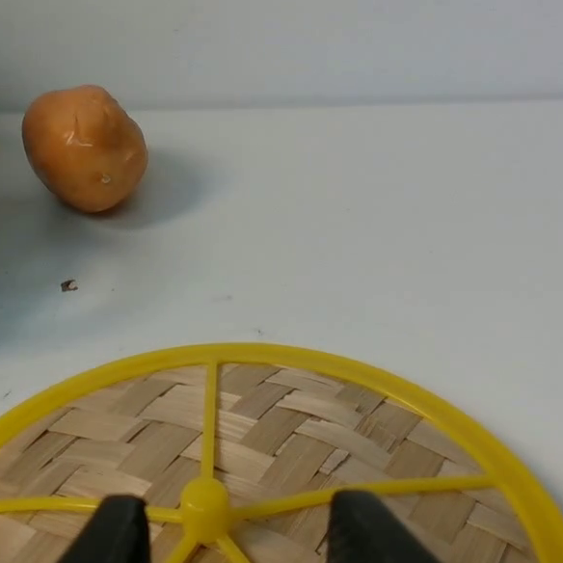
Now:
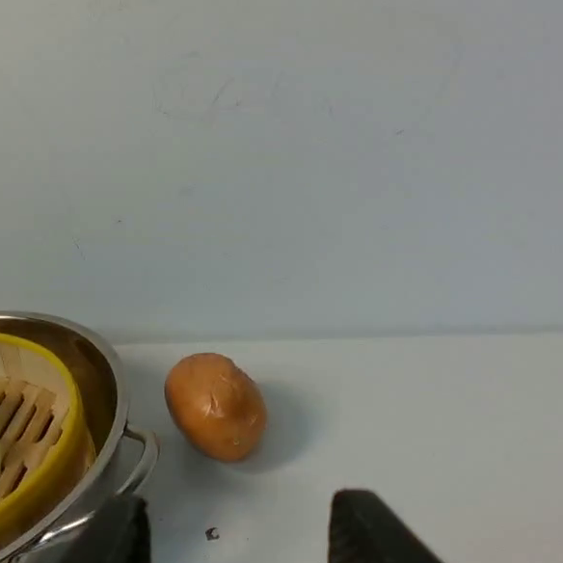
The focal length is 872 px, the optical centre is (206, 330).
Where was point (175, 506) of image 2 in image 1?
[27, 259]
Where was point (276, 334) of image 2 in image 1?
[171, 106]
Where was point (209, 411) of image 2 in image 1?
[72, 138]
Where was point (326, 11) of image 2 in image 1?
out of view
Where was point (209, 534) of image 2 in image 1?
[65, 286]
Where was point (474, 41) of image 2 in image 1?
out of view
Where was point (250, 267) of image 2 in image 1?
[141, 10]
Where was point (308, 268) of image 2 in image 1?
[211, 13]
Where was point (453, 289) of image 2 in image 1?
[382, 47]
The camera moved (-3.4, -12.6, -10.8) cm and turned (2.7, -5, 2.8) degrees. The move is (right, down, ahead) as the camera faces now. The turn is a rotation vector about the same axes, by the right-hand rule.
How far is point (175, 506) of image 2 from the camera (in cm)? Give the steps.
Same point in image 1: (27, 259)
Lens distortion: small
Without the rotation = (27, 259) rotated by (-2.7, 5, -2.8) degrees = (103, 308)
Shift in y = 308 − 506 = -198 px
Pixels from centre = 308 − 330 = -22 px
Depth = (focal length × move down − pixels from centre × move ahead) ÷ shift = (872 × (-12.6) − (-22) × (-10.8)) ÷ (-198) = (-10987.2 − 237.6) ÷ (-198) = -11224.8 ÷ (-198) = 56.7 cm
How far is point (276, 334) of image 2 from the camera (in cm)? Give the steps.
Same point in image 1: (171, 106)
Lens distortion: small
Without the rotation = (171, 106) rotated by (-2.7, 5, -2.8) degrees = (237, 149)
Shift in y = 149 − 334 = -185 px
Pixels from centre = 149 − 330 = -181 px
Depth = (focal length × move down − pixels from centre × move ahead) ÷ shift = (872 × (-12.6) − (-181) × (-10.8)) ÷ (-185) = (-10987.2 − 1954.8) ÷ (-185) = -12942 ÷ (-185) = 70.0 cm
